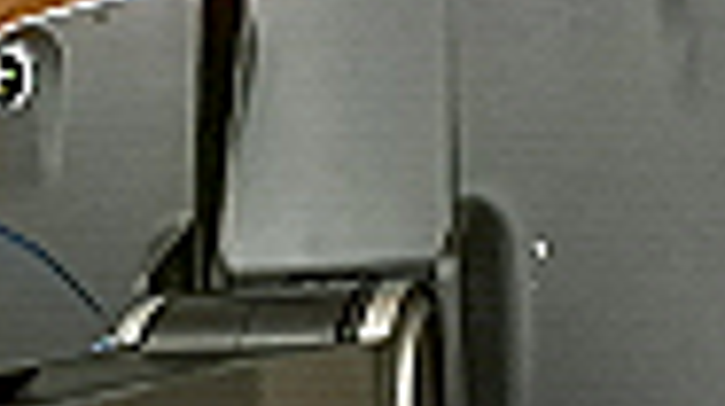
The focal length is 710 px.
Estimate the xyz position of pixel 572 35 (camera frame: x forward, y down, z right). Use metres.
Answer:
(0.409, -0.098, 0.123)

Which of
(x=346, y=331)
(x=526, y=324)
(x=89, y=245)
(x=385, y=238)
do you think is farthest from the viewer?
(x=89, y=245)

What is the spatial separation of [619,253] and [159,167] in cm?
33.0

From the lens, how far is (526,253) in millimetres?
393

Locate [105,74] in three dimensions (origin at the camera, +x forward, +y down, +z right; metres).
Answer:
(0.567, -0.096, -0.193)

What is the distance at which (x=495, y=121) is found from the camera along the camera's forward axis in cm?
42.0

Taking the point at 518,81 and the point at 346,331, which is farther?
the point at 518,81

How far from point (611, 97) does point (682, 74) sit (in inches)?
1.53

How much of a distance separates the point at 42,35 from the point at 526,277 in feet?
1.428

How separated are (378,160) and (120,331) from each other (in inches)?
7.66

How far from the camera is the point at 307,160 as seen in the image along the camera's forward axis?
1.668 ft

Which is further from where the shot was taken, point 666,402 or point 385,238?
point 385,238

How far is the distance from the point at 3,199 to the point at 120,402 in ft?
1.451

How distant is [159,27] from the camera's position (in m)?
0.553

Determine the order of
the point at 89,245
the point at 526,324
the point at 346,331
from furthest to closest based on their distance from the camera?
the point at 89,245 > the point at 526,324 > the point at 346,331

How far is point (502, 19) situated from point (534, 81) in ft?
0.152

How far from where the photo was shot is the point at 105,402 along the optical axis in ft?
0.643

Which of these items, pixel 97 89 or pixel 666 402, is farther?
pixel 97 89

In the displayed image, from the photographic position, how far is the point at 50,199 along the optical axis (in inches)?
22.32

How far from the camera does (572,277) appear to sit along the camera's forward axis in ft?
1.244

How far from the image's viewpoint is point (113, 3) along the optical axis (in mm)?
576

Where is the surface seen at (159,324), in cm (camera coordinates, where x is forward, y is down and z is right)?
(37.0, 6.3, -10.3)

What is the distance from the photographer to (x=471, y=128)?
1.398 ft
